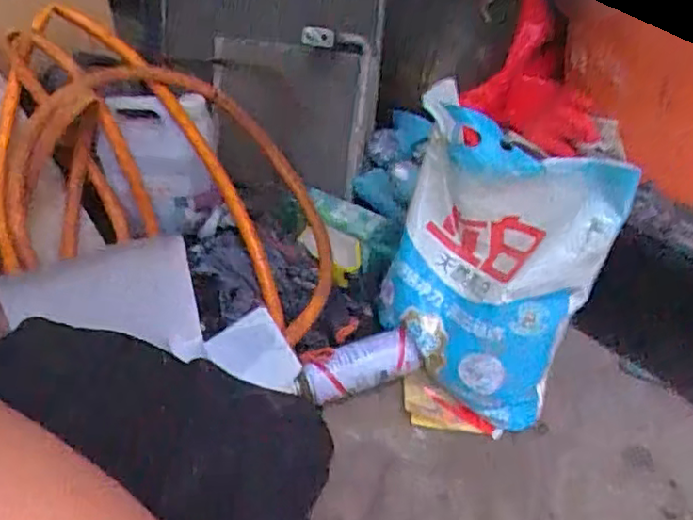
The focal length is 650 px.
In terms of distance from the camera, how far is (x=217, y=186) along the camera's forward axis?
3.146ft

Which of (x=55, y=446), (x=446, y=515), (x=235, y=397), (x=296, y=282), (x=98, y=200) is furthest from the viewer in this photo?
(x=98, y=200)

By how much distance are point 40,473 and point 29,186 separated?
0.869 meters

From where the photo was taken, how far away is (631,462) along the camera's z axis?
78.9 cm

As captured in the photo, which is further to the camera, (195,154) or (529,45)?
(529,45)

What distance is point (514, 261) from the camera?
791 mm

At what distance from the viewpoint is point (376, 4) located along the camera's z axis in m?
0.894

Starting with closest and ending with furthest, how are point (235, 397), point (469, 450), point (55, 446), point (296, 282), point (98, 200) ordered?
point (55, 446) → point (235, 397) → point (469, 450) → point (296, 282) → point (98, 200)

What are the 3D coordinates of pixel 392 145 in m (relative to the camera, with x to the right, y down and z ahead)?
(0.076, -0.191, 1.081)

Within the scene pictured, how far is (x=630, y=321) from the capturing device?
35.19 inches

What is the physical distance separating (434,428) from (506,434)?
0.298 ft

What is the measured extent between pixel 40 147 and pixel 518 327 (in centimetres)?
72.3

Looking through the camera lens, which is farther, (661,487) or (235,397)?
(661,487)

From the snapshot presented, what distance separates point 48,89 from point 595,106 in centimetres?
81.6

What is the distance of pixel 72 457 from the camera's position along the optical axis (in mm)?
219

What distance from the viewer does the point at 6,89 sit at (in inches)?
37.21

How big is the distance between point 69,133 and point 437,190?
1.755 feet

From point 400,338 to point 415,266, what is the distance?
9.7 centimetres

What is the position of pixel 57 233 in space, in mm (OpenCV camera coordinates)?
(-452, -42, 1014)

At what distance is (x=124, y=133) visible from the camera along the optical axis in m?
0.988

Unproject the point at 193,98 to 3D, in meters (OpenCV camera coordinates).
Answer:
(-0.228, -0.241, 0.966)

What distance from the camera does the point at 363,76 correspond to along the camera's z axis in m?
1.008
